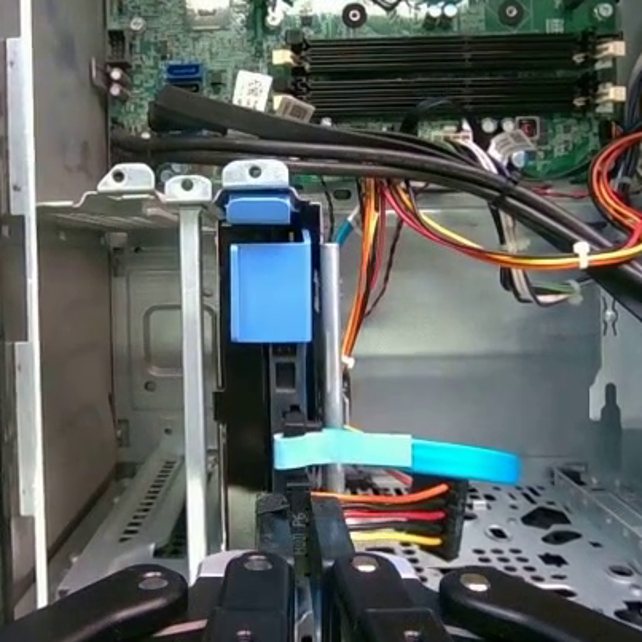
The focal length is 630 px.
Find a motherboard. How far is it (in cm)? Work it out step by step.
Location: (362, 0)
Endpoints: (110, 30), (617, 30)
Apparent size = 617 - 110 = 507 px
Actual size ≈ 24.3 cm
Distance = focal length · actual size / apparent size = 630 · 24.3 / 507 = 30.2 cm
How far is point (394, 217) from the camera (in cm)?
31.4
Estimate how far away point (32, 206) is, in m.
0.158
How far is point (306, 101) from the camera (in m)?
0.295
